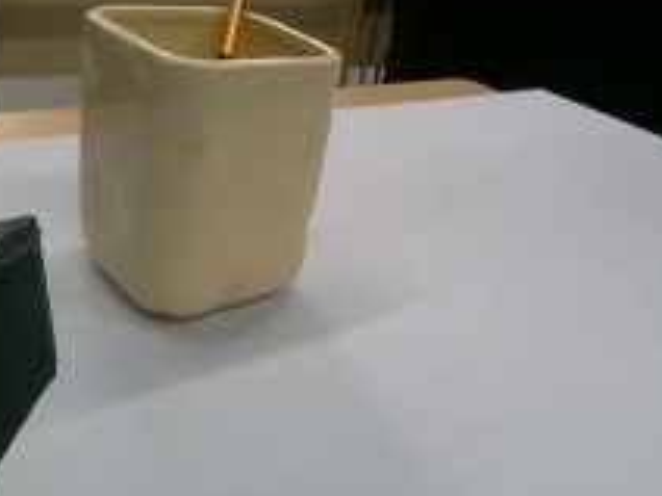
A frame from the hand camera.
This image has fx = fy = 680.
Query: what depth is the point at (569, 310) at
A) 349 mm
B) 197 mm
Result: A
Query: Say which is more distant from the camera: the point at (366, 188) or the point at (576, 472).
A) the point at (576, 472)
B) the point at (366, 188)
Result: B
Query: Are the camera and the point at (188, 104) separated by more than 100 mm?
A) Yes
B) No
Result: A
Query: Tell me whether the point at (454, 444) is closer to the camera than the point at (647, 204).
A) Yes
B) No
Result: A
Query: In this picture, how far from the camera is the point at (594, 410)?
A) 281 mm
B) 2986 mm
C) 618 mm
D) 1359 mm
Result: A
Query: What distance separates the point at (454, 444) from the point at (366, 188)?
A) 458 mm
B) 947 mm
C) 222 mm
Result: C
